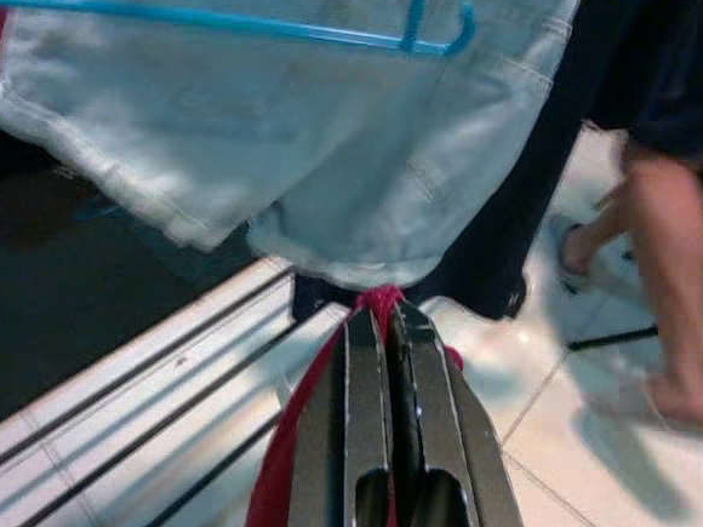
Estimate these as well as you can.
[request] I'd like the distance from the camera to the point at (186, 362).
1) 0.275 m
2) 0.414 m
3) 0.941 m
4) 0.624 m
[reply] 3) 0.941 m
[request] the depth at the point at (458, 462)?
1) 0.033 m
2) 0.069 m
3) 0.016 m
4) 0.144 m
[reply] 2) 0.069 m
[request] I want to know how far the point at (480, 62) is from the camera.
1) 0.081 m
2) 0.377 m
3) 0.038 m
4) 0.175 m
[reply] 2) 0.377 m
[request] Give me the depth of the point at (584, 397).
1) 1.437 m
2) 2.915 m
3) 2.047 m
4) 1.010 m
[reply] 4) 1.010 m
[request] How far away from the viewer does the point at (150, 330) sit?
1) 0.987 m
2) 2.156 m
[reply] 1) 0.987 m
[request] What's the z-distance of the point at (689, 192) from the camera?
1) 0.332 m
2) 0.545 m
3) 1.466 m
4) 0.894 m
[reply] 4) 0.894 m
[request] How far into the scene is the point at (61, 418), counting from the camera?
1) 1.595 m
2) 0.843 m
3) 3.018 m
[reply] 2) 0.843 m
